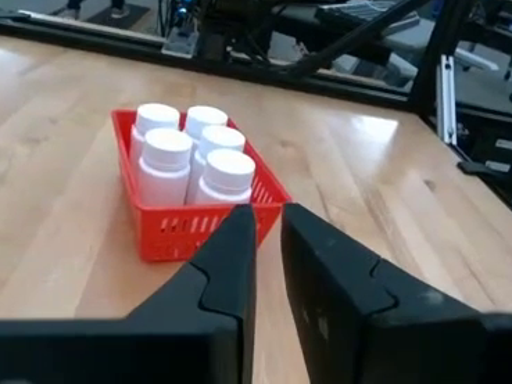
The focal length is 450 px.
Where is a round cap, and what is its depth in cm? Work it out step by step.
Position in the image: (229, 169)
Opposite edges: (207, 165), (253, 177)
Size in the image = √((253 − 207)² + (177 − 165)²) = 48 px
Physical size ≈ 3.3 cm
Depth = focal length × physical size / size in the image = 450 × 3.3 / 48 = 30.9 cm
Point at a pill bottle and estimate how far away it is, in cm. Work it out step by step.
Position in the image: (161, 178)
Opposite edges: (137, 164), (189, 169)
Size in the image = √((189 − 137)² + (169 − 164)²) = 52 px
Physical size ≈ 3.8 cm
Depth = focal length × physical size / size in the image = 450 × 3.8 / 52 = 32.9 cm
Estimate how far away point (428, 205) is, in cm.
48.3
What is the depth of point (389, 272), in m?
0.070
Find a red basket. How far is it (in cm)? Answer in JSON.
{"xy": [174, 229], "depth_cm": 30.1}
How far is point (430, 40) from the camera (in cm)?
72.5
